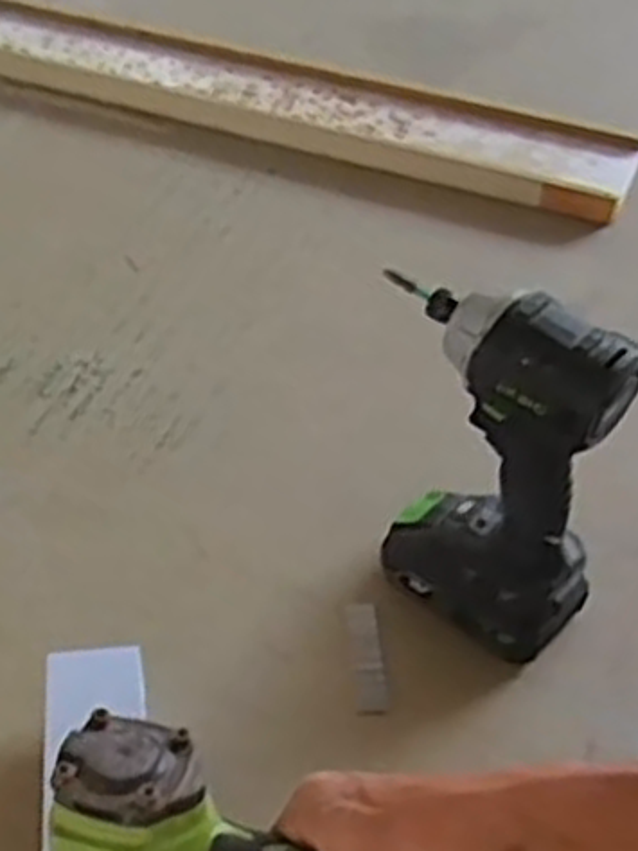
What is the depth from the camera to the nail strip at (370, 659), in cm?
76.2
